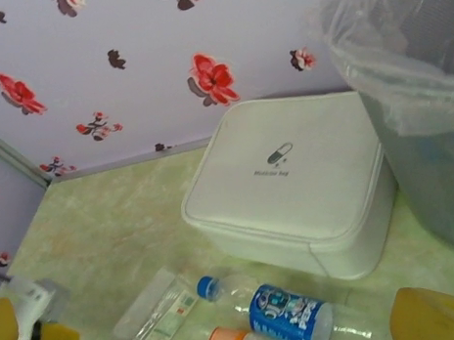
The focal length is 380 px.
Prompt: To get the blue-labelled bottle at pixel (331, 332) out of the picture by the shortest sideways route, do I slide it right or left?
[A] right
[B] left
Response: [A] right

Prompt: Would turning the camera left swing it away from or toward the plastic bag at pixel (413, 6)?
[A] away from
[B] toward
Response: [A] away from

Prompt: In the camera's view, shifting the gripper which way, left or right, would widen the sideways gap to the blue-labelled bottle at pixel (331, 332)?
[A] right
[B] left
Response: [B] left

